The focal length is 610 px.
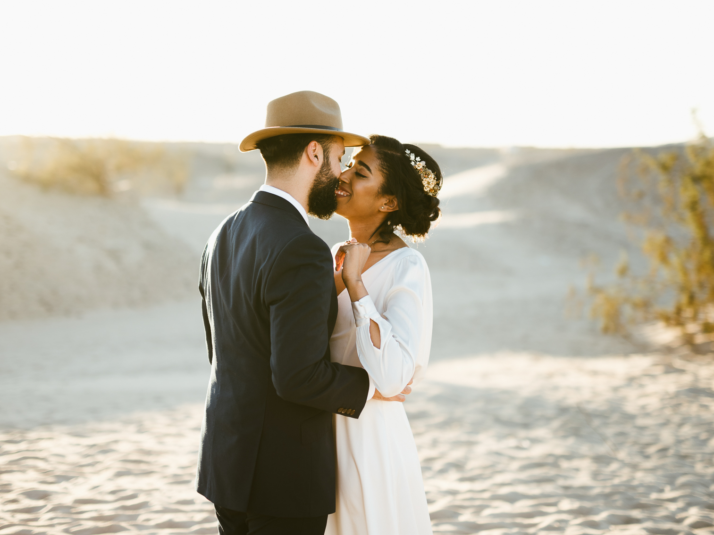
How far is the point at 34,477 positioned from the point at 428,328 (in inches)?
178

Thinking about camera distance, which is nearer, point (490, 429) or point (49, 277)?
point (490, 429)

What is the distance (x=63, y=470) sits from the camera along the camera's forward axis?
18.2 ft

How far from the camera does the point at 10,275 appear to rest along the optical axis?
16324mm

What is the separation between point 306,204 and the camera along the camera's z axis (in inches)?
86.1

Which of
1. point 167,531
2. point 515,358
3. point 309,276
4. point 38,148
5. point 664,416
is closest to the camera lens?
point 309,276

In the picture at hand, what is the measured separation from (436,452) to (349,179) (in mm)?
4554

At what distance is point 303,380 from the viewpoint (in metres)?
1.86

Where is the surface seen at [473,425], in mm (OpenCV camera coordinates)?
(1375, 1878, 7351)

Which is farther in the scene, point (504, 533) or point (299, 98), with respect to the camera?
point (504, 533)

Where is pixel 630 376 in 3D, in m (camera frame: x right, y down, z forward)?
(4.21, 1.68, 9.60)

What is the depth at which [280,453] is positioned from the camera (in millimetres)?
2047

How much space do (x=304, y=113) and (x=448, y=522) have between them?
12.1ft

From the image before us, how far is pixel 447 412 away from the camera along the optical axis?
7898 millimetres

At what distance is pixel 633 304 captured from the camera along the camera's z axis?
12.9 meters

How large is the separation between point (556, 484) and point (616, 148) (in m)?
57.9

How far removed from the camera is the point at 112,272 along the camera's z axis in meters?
18.7

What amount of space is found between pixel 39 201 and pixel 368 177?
2167 cm

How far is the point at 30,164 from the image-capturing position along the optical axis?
22.9 meters

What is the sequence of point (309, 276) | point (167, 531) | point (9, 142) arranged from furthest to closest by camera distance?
point (9, 142), point (167, 531), point (309, 276)

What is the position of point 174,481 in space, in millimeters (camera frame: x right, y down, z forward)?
(-1620, 1907, 5410)

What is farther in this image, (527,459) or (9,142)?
(9,142)

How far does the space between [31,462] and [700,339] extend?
37.1 feet
